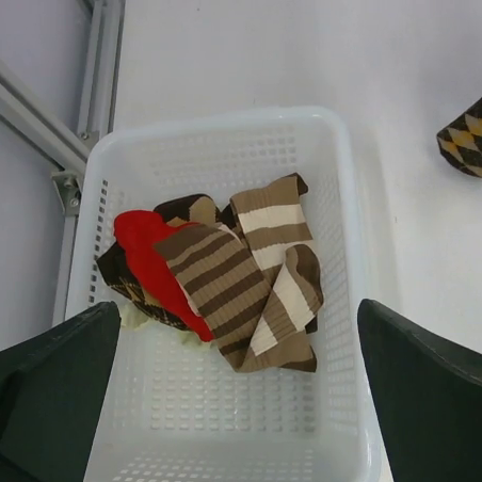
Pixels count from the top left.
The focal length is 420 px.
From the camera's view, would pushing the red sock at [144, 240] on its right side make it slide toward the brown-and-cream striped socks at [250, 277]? no
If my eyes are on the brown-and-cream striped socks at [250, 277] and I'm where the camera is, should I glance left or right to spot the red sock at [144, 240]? left
